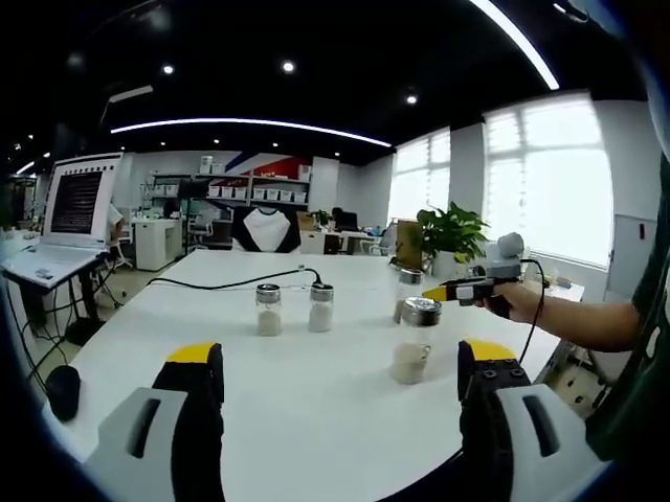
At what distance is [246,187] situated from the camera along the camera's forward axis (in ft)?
15.38

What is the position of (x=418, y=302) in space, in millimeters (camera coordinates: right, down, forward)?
(100, 71, 274)

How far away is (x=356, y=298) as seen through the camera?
0.61 meters

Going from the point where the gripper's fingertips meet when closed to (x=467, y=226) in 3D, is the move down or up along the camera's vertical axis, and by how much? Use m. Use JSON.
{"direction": "up", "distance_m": 0.152}

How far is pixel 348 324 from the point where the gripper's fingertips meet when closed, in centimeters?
34.3

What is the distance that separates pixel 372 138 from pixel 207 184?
3.07m

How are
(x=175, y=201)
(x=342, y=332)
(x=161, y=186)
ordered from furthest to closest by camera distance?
(x=175, y=201) → (x=161, y=186) → (x=342, y=332)

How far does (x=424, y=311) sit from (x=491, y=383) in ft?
0.65

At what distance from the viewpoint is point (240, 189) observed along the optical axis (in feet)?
15.12

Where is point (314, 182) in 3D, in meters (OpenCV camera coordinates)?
(-0.687, -1.613, 5.148)

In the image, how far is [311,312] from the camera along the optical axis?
0.41 m

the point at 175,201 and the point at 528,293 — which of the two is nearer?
the point at 528,293

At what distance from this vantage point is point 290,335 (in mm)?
377

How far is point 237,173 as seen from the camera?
4.74m

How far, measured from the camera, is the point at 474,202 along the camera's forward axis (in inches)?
95.03

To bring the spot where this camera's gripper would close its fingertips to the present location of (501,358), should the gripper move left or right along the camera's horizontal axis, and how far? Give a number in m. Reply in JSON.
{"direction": "right", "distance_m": 0.080}

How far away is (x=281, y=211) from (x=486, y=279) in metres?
1.34

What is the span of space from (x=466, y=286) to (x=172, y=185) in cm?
574.2

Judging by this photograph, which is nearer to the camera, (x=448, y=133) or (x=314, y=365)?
(x=314, y=365)

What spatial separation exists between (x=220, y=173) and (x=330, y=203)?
283.5 centimetres

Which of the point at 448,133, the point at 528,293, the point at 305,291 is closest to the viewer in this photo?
the point at 528,293

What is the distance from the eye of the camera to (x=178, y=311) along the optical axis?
0.36 m

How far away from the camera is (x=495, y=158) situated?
207.7 centimetres

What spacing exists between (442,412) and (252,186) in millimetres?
5319

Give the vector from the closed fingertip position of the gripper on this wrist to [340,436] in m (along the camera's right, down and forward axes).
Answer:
(0.000, 0.147, 0.044)

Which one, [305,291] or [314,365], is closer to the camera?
[314,365]

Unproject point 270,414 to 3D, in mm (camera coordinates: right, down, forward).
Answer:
(-81, 187, 186)
